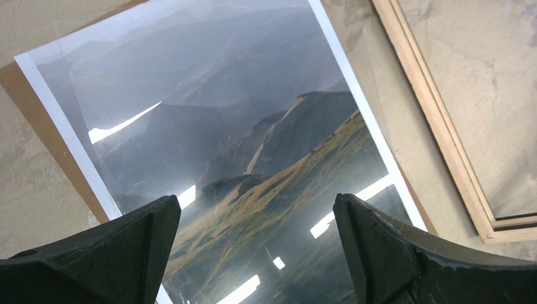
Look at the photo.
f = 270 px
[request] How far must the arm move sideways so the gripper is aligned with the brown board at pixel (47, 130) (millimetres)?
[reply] Should be 211 millimetres to the left.
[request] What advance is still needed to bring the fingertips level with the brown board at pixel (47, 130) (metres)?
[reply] 0.112 metres more.
